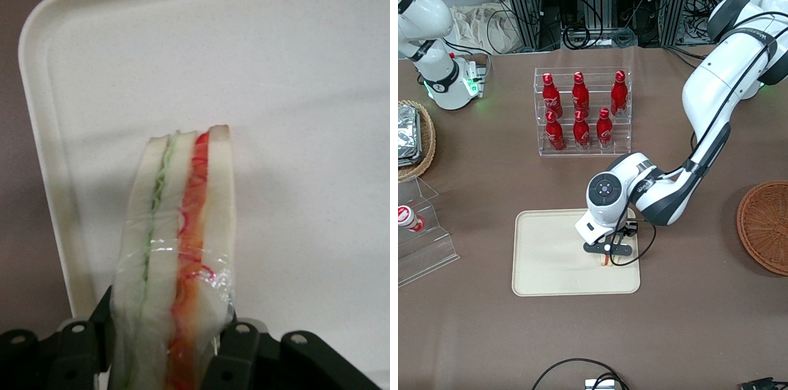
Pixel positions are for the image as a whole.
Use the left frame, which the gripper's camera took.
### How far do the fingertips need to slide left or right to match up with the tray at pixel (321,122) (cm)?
right: 8.5

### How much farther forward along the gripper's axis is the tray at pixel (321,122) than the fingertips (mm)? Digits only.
30

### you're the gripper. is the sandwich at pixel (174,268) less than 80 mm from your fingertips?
Yes

